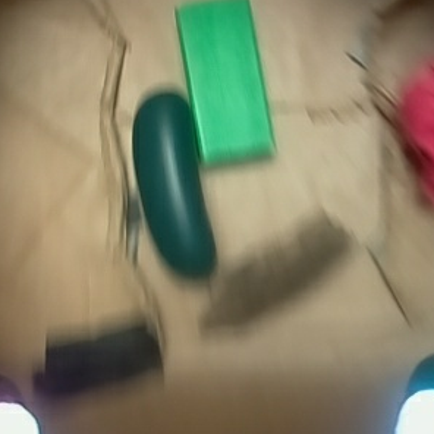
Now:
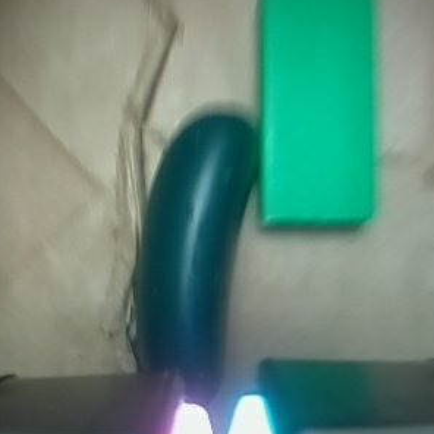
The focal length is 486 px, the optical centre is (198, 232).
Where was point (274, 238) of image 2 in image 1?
[214, 173]
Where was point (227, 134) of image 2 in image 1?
[172, 105]
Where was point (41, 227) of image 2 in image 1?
[56, 193]
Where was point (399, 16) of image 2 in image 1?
[271, 14]
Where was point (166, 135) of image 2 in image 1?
[130, 113]
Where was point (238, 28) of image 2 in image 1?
[166, 39]
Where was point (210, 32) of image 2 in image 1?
[148, 45]
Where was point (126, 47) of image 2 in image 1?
[94, 63]
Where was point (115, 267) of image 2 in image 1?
[110, 211]
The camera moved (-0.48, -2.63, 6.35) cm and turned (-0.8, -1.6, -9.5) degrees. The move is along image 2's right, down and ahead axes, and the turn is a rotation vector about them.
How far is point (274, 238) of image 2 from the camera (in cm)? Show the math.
Match in image 1: (214, 173)
Lens distortion: small
With the camera's turn undone = (214, 173) rotated by (0.8, 1.6, 9.5) degrees = (238, 171)
Parallax in y = 171 - 238 = -67 px
Pixels from centre = 171 - 232 = -61 px
Depth = (focal length * move down - pixels from centre * move ahead) / parallax = (486 * (-2.63) - (-61) * 6.35) / (-67) = (-1278.18 - (-387.35)) / (-67) = -890.83 / (-67) = 13.3 cm
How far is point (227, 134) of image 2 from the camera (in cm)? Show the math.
Match in image 1: (172, 105)
Lens distortion: small
With the camera's turn undone = (172, 105) rotated by (0.8, 1.6, 9.5) degrees = (207, 96)
Parallax in y = 96 - 134 = -38 px
Pixels from centre = 96 - 232 = -136 px
Depth = (focal length * move down - pixels from centre * move ahead) / parallax = (486 * (-2.63) - (-136) * 6.35) / (-38) = (-1278.18 - (-863.6)) / (-38) = -414.58 / (-38) = 10.9 cm
